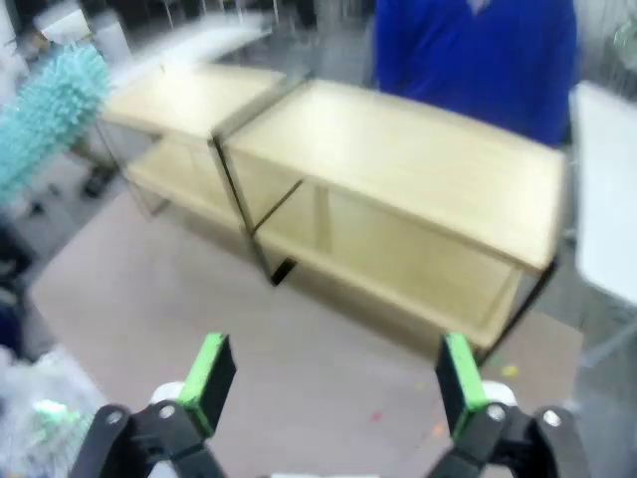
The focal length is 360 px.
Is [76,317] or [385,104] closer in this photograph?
[385,104]

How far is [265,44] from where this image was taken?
370.5 cm

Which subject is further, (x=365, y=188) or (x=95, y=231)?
(x=95, y=231)

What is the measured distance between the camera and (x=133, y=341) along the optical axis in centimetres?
70.3

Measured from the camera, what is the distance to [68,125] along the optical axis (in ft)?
1.036

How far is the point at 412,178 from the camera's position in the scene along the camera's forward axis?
37.8cm

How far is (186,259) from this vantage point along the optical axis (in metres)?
0.848

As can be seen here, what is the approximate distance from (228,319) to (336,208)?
0.321 meters

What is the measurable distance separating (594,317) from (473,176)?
60.26 inches

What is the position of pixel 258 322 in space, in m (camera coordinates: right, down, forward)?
(-0.132, 0.153, 0.713)

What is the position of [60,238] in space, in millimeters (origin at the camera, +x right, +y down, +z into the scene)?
(-1826, -55, 2042)

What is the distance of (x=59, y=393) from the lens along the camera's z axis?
0.616 meters

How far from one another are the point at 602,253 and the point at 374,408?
666 mm

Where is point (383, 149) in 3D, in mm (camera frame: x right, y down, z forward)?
(72, -115, 416)

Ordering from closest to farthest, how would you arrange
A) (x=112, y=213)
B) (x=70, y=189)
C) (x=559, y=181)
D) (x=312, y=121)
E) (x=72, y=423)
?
1. (x=559, y=181)
2. (x=312, y=121)
3. (x=72, y=423)
4. (x=112, y=213)
5. (x=70, y=189)

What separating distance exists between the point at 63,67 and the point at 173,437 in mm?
388

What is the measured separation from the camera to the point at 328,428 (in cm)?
55.8

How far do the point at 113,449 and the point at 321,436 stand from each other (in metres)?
0.548

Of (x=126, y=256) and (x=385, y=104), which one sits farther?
(x=126, y=256)

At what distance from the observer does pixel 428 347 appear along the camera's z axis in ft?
2.091

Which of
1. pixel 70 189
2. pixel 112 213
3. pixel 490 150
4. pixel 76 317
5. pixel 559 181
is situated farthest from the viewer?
pixel 70 189

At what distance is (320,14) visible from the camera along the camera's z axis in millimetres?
3411

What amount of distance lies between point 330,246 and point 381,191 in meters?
0.225
